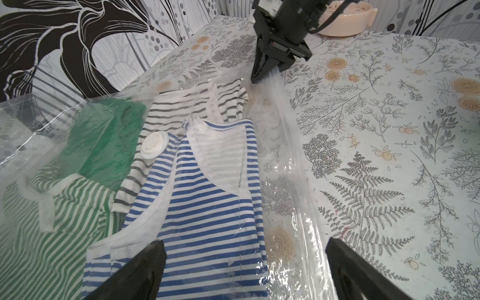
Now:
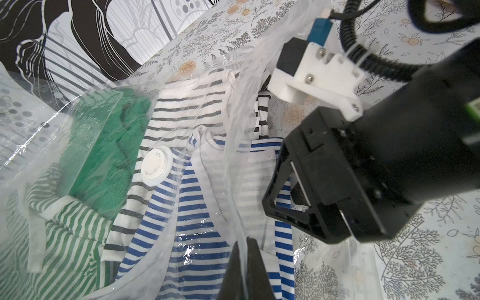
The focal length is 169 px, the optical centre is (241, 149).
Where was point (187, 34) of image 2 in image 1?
[160, 65]
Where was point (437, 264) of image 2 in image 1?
[337, 154]
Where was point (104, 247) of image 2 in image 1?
[115, 203]
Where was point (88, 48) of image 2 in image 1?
[73, 77]
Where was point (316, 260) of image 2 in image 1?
[272, 171]
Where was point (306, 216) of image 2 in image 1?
moved
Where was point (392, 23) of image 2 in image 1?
hidden
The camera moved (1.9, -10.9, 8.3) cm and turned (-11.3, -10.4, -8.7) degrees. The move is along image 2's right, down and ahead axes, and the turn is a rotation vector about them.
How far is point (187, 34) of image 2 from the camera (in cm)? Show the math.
In image 1: (160, 65)
Lens distortion: small, but non-square pixels can throw off triangulation
Depth ≈ 38.1 cm
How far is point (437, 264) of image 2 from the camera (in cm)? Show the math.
In image 1: (337, 154)
Lens distortion: small, but non-square pixels can throw off triangulation
Depth ≈ 14.3 cm
